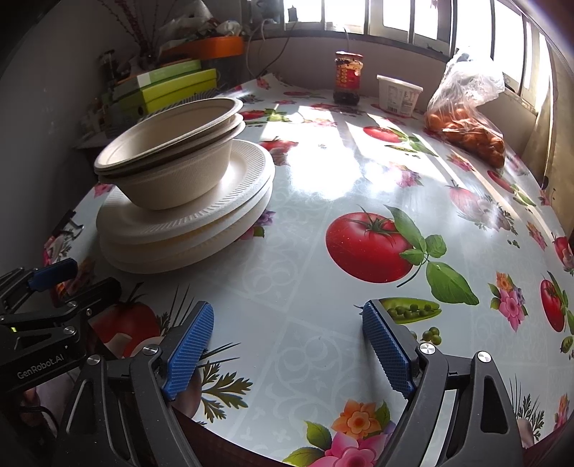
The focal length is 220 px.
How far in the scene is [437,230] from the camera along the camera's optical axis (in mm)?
162

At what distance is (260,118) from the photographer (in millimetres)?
349

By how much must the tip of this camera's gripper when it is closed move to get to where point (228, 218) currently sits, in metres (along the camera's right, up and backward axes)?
(-0.038, 0.052, -0.007)

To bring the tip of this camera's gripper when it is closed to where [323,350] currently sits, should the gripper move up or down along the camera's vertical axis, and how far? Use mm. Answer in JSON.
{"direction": "down", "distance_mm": 19}

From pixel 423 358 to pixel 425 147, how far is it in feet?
1.14

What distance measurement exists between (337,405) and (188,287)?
0.372ft

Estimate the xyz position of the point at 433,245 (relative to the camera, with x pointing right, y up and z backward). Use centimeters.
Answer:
(12.0, -0.1, -15.1)

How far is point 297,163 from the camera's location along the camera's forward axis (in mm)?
231

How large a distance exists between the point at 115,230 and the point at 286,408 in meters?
0.16

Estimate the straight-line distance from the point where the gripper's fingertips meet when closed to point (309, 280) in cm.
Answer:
2.0

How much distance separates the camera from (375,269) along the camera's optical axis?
0.14 metres

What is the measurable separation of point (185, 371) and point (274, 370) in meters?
0.05

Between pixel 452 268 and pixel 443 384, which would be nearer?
pixel 443 384

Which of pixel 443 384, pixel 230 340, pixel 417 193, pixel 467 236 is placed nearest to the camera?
pixel 443 384

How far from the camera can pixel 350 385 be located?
0.302 feet

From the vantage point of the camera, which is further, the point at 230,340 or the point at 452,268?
the point at 452,268

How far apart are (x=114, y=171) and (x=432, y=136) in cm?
48.7

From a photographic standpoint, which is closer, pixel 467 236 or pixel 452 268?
pixel 452 268

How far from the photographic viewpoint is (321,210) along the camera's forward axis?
17.8 centimetres

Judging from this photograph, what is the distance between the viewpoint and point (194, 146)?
0.11m

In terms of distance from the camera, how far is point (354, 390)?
0.09 meters

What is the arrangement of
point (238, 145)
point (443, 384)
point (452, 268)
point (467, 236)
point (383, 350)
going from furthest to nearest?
point (238, 145), point (467, 236), point (452, 268), point (383, 350), point (443, 384)

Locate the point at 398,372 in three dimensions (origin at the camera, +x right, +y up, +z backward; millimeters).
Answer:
(43, -49, -66)

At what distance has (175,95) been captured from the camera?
42.7cm

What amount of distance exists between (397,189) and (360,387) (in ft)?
0.60

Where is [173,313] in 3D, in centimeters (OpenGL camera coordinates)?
(-7.0, -4.3, -12.1)

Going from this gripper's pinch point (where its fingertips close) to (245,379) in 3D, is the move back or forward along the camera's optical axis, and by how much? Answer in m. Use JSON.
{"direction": "back", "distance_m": 0.033}
